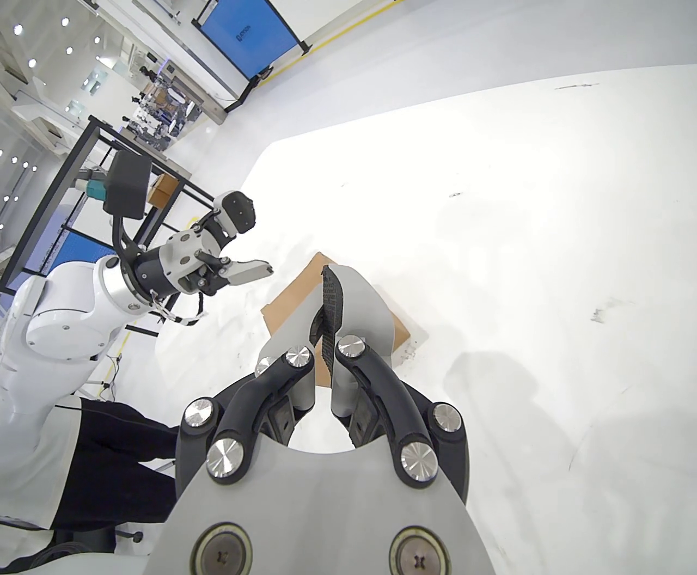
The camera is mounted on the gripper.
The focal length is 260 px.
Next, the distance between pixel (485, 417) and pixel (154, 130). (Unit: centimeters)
It's about 527.1 cm.
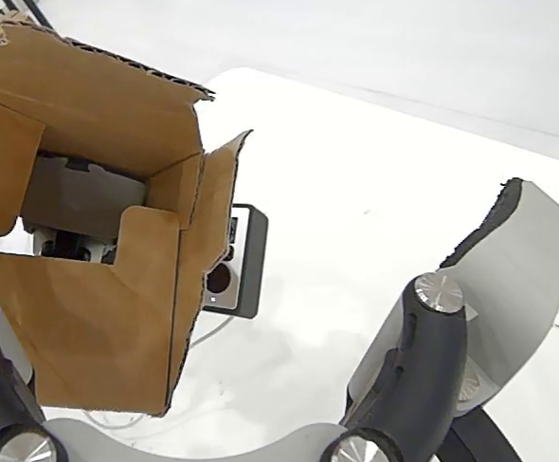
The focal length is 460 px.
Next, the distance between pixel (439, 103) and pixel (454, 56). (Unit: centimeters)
It's about 22.1 cm.
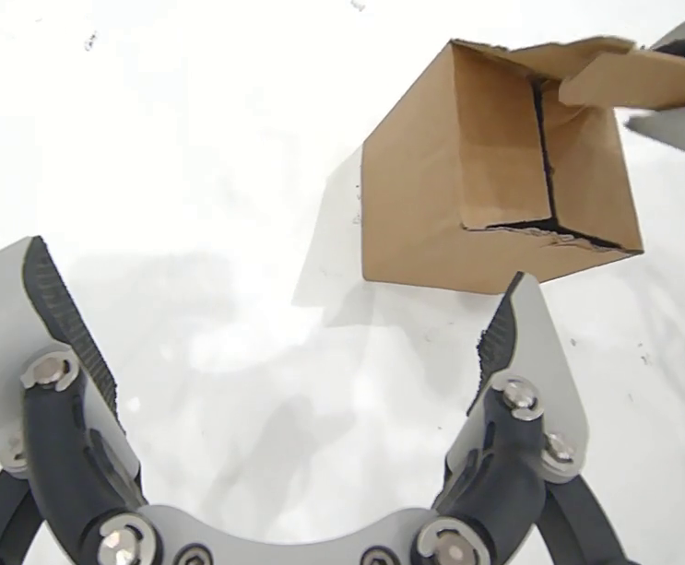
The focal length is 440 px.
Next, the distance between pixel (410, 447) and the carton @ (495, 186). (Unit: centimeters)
It's about 12.6 cm.
